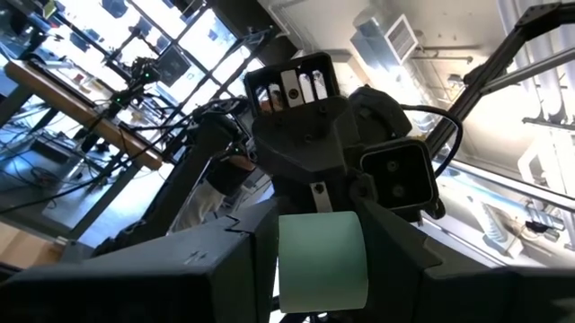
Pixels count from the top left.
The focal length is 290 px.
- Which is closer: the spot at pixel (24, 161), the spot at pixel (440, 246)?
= spot at pixel (440, 246)
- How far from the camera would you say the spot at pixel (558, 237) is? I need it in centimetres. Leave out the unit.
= 341
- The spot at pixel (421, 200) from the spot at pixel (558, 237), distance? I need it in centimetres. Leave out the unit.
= 452
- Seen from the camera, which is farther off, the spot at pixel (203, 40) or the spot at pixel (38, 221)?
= spot at pixel (203, 40)
